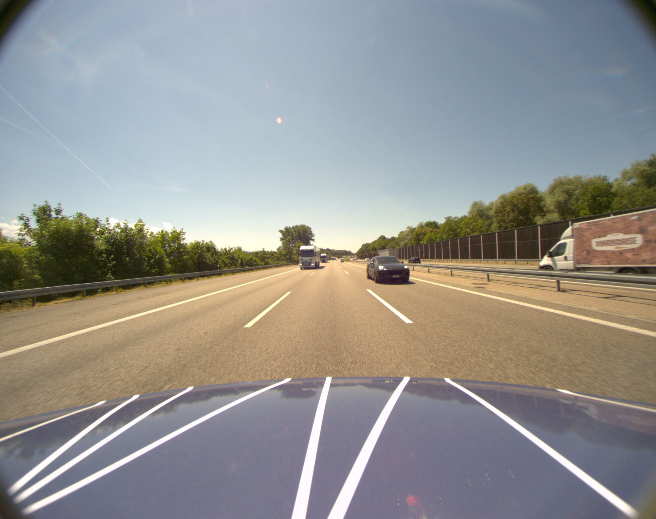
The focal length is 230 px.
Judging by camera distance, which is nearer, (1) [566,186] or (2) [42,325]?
(2) [42,325]

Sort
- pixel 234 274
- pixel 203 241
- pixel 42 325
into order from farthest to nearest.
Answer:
pixel 203 241 → pixel 234 274 → pixel 42 325

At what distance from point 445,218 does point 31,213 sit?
215 feet

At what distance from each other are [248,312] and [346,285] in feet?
25.2

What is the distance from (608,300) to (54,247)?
25.4 meters

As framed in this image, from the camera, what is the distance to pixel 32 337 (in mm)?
5578

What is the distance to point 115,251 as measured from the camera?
55.4 ft

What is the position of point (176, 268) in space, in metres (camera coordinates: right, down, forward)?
(-17.57, 0.75, 26.46)

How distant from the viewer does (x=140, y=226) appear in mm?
20676

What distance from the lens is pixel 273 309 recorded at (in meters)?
7.81

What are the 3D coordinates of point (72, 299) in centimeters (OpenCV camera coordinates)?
(-1441, 211, 1292)

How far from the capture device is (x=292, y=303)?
8.88 meters

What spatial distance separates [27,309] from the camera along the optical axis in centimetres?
936

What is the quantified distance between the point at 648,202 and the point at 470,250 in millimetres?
23191

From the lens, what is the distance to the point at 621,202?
2309 cm

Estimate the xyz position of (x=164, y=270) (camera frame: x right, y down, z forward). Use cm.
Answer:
(-1494, 71, 2087)

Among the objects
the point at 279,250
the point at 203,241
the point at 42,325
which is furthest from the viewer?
the point at 279,250

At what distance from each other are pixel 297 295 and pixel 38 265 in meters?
14.4

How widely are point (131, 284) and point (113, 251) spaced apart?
16.4ft

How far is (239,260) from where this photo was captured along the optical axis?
4079 cm

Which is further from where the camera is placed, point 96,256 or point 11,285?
point 96,256

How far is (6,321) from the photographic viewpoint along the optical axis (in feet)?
24.3

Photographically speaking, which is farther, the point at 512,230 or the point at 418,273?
the point at 512,230
